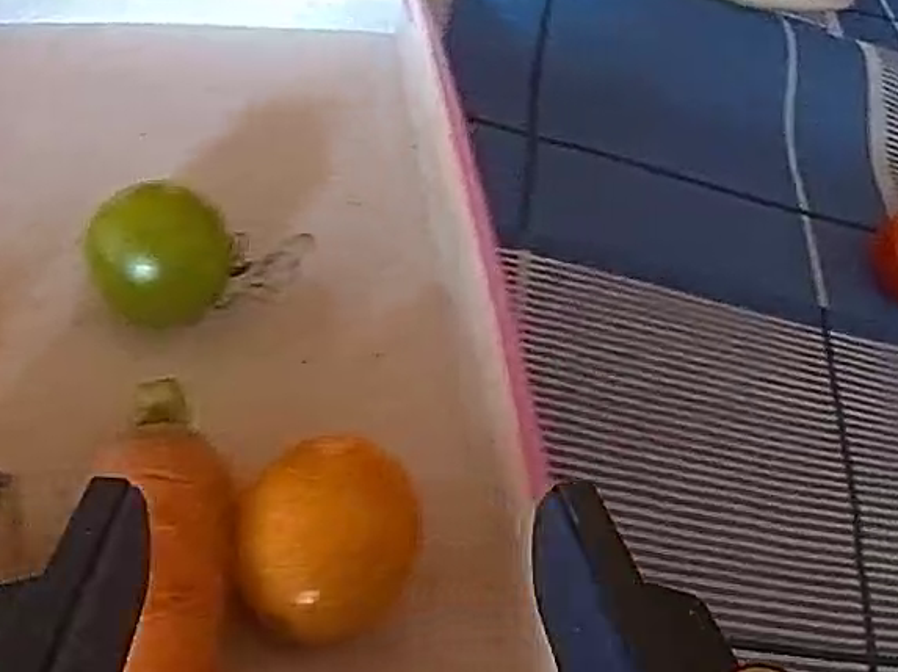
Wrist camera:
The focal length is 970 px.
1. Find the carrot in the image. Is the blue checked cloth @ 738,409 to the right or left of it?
Right.
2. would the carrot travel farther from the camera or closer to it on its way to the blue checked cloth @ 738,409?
Farther.
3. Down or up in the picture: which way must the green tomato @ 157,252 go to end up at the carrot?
Down.
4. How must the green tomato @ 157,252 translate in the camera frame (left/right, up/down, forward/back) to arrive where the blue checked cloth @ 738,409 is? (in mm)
Right: 142mm, down: 40mm, forward: 22mm.
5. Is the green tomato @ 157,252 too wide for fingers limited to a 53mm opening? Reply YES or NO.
NO.
